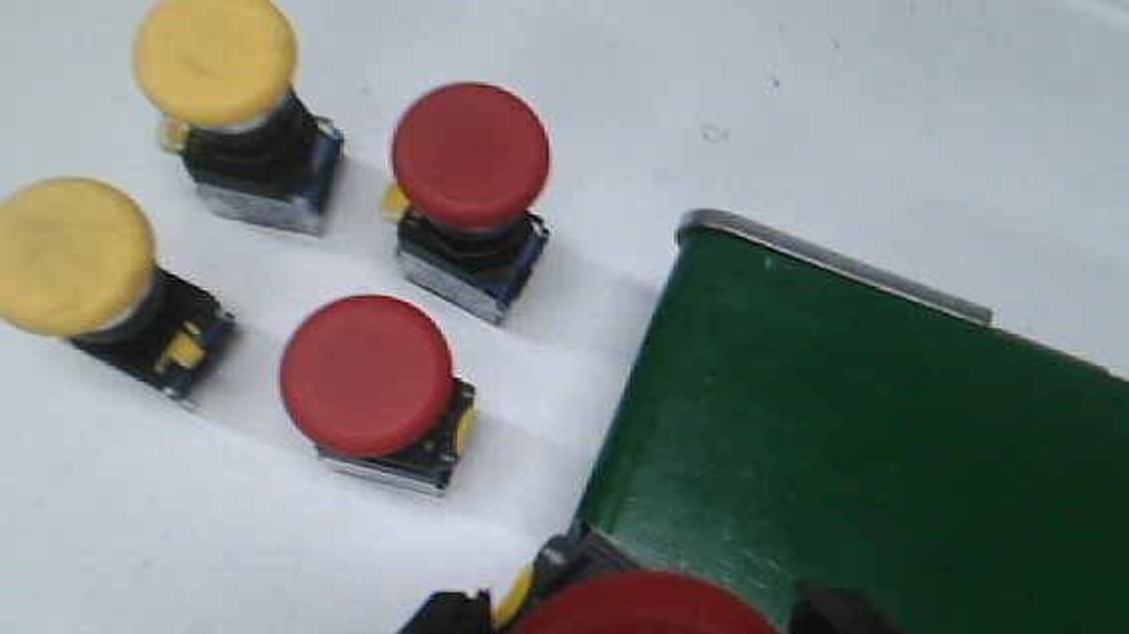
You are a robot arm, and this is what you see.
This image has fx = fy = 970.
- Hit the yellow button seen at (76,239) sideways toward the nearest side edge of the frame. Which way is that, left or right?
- Left.
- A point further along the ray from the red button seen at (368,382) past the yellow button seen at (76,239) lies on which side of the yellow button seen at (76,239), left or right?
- Left.
